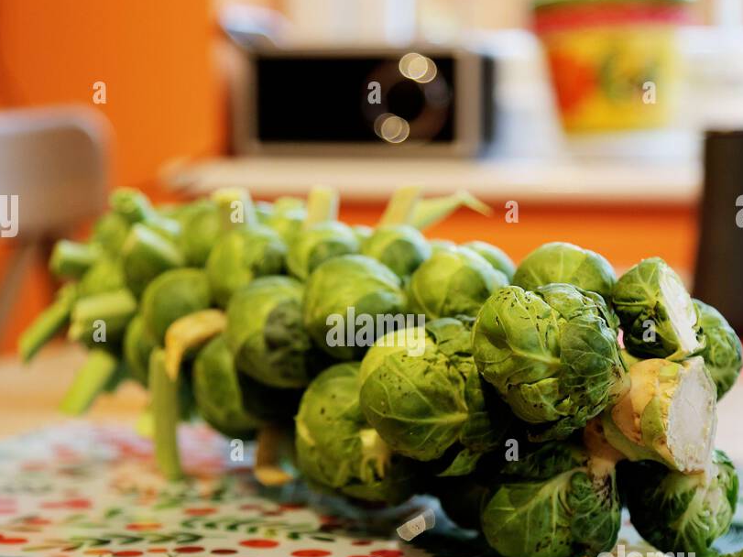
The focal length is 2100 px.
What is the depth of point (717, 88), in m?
2.158
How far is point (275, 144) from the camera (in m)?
2.124
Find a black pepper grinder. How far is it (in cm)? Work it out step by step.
Position in the image: (729, 231)
Endpoints: (725, 131), (741, 336)
Size in the image = √((741 - 725)² + (336 - 131)²) = 206 px
Physical size ≈ 13.2 cm
Depth = focal length × physical size / size in the image = 2100 × 13.2 / 206 = 134.6 cm
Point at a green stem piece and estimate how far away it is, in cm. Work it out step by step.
Position in the image: (164, 416)
Endpoints: (157, 348), (171, 480)
Size in the image = √((171 - 157)² + (480 - 348)²) = 133 px
Physical size ≈ 6.0 cm
Depth = focal length × physical size / size in the image = 2100 × 6.0 / 133 = 94.7 cm
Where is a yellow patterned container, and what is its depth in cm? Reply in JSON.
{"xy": [614, 54], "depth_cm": 195.3}
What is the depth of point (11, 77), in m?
2.208
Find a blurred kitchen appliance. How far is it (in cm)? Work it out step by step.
Position in the image: (364, 102)
Endpoints: (233, 99), (493, 102)
Size in the image = √((493 - 233)² + (102 - 99)²) = 260 px
Physical size ≈ 25.5 cm
Depth = focal length × physical size / size in the image = 2100 × 25.5 / 260 = 206.0 cm
